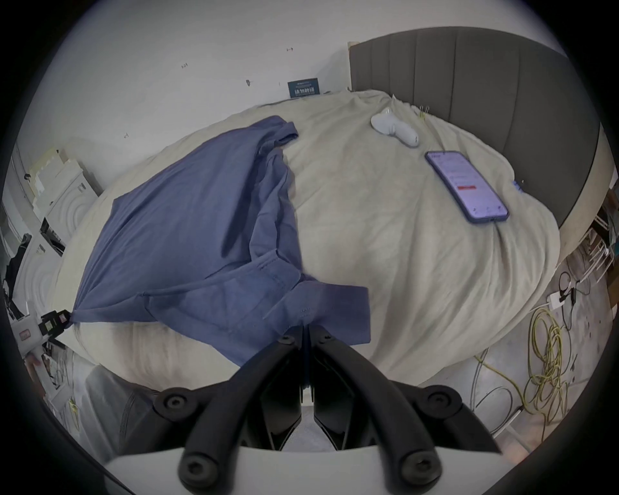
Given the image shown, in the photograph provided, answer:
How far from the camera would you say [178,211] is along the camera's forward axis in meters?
0.258

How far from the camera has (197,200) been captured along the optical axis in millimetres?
257

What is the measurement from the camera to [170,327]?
0.489 feet

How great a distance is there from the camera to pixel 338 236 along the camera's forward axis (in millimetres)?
182

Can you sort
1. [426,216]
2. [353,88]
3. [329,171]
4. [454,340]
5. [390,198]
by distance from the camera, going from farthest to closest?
[353,88] > [329,171] > [390,198] > [426,216] > [454,340]

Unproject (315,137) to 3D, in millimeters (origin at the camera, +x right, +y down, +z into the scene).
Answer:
(11, -220, 323)

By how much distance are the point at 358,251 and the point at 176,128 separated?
1.365 m

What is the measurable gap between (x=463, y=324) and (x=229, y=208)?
0.282m

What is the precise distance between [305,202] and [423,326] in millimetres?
181

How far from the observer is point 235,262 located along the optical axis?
0.573 feet

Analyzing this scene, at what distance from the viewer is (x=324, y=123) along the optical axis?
1.190 feet

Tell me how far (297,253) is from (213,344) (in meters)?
0.120

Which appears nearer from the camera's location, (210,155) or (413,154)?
(413,154)

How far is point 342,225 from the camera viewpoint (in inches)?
7.43

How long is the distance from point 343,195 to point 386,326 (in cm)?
15.5

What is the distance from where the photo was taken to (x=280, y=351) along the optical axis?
7.6cm

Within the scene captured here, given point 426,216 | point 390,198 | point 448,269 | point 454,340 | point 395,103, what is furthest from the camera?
point 395,103

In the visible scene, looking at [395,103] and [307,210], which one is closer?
[307,210]

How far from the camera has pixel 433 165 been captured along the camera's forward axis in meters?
0.231

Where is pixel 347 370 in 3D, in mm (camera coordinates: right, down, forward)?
(14, 48, 60)

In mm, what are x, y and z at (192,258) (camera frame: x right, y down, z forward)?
(-145, 13, 196)

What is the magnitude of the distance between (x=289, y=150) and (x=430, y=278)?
30.3 cm

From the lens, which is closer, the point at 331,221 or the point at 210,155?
the point at 331,221
